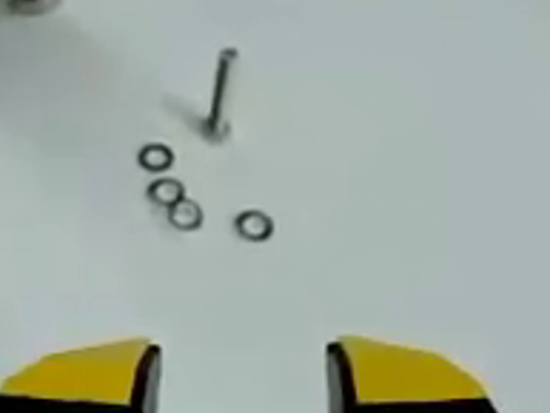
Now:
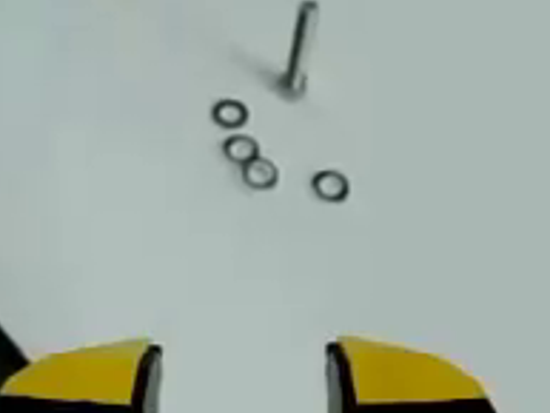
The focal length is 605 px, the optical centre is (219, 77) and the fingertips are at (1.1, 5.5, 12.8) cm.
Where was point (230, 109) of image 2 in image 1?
[156, 153]
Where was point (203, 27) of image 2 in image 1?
[130, 71]
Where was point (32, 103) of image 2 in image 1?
out of view
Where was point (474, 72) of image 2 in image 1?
[399, 111]
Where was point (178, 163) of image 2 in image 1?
[103, 206]
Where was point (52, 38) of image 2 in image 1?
out of view
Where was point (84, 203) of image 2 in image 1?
[13, 245]
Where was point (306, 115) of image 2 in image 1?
[230, 157]
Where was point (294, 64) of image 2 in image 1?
[217, 108]
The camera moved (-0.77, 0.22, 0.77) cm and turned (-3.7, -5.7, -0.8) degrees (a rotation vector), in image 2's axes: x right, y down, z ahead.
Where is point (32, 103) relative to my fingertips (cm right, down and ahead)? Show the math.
Same point in image 1: out of view, so can't triangulate
Depth by eye ≈ 30.6 cm
Right of the camera ≈ -9.8 cm
Down from the camera ≈ 1.4 cm
Offset = (right, down, depth) - fingertips = (-9.8, 1.4, 30.6) - (1.1, 5.5, 12.8) = (-10.9, -4.1, 17.8) cm
Between the fingers? no
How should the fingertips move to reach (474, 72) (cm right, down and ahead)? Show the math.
Same point in image 1: (399, 111)
Lens distortion: too large to triangulate
Depth by eye ≈ 34.2 cm
Right of the camera ≈ 15.4 cm
Down from the camera ≈ -0.3 cm
Offset = (right, down, depth) - fingertips = (15.4, -0.3, 34.2) - (1.1, 5.5, 12.8) = (14.3, -5.8, 21.4) cm
Between the fingers? no
